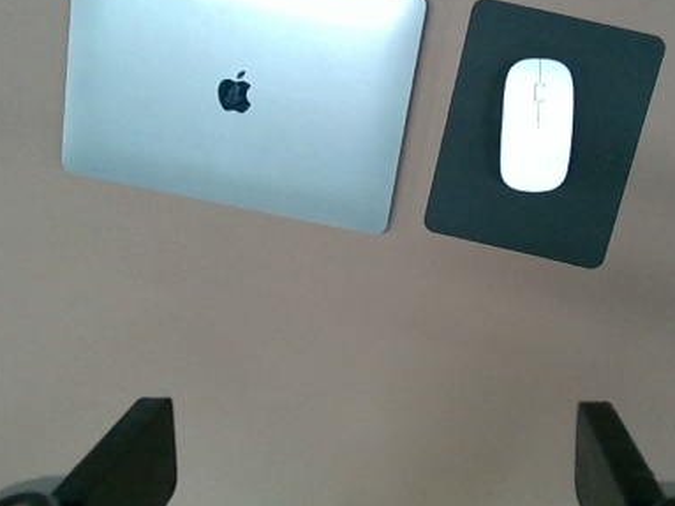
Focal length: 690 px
Tell me how to nudge the arm so it's aiming right at the white mouse located at <536, 145>. Give it in cm. Round it.
Answer:
11 centimetres right, 5 centimetres up.
Suppose you drive the end effector forward by 60 centimetres. Would you still come up short of the white mouse located at <536, 145>?
Answer:
No.
